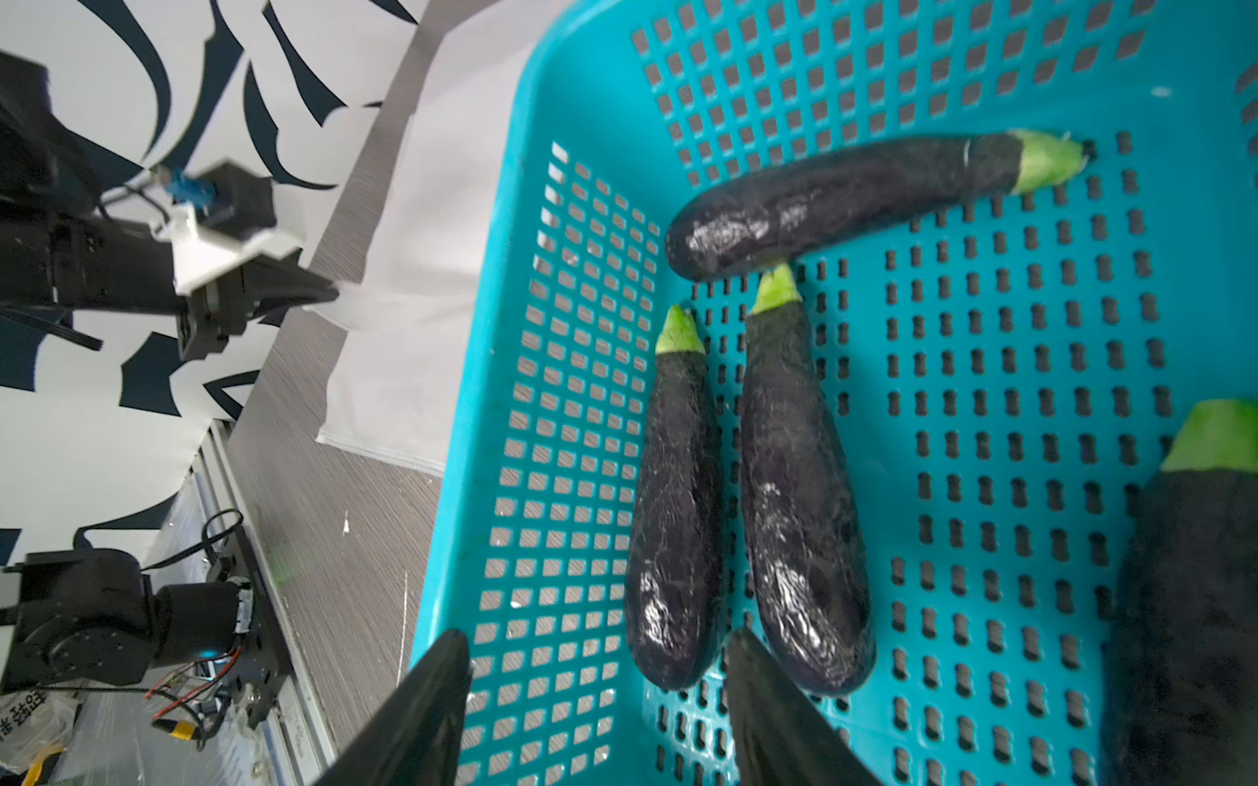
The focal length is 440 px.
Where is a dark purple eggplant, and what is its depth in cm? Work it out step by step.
Pixel: (675, 542)
Endpoints: (637, 497), (721, 498)
Size in pixels = √((721 − 637)² + (498 − 497)²) = 84 px
Real size ≈ 3.5 cm
Distance from the camera = focal length × real size / size in pixels = 440 × 3.5 / 84 = 18.3 cm
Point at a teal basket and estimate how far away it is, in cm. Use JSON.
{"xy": [1029, 331], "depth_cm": 16.2}
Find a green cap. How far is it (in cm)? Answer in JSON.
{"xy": [1055, 159], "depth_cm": 15.8}
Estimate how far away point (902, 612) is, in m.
0.165
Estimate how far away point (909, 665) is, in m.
0.158
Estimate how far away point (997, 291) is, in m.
0.170
